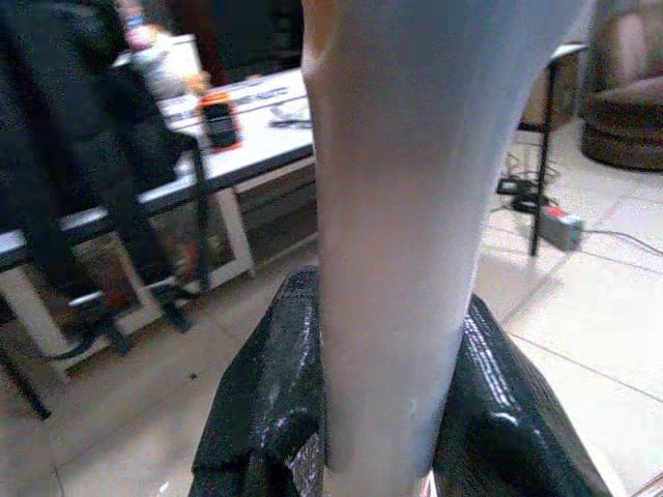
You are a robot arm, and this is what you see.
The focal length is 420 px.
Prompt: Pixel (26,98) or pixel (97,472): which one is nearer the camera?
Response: Pixel (26,98).

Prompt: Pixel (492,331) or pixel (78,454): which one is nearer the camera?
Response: Pixel (492,331).

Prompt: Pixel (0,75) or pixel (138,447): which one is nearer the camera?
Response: Pixel (0,75).

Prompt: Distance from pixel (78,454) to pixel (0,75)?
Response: 88.6 cm.

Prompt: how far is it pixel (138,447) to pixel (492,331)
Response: 106.8 cm.

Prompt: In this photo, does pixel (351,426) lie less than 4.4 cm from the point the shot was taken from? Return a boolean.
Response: False

